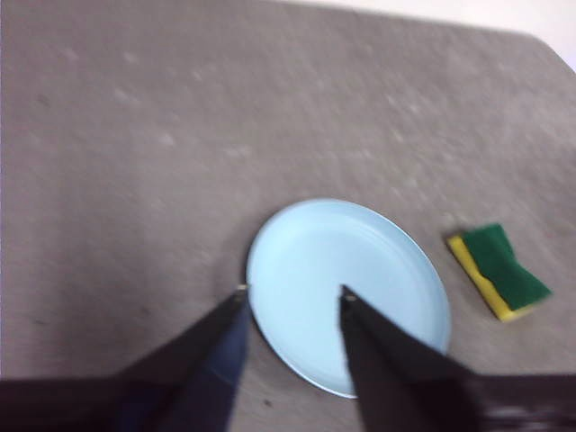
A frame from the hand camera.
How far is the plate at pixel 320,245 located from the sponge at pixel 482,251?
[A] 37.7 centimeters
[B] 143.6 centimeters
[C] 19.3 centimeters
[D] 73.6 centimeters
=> C
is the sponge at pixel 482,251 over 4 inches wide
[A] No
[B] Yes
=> A
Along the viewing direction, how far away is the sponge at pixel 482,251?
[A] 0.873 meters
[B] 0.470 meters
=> B
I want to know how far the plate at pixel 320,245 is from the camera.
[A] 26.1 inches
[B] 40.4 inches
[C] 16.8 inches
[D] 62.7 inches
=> C
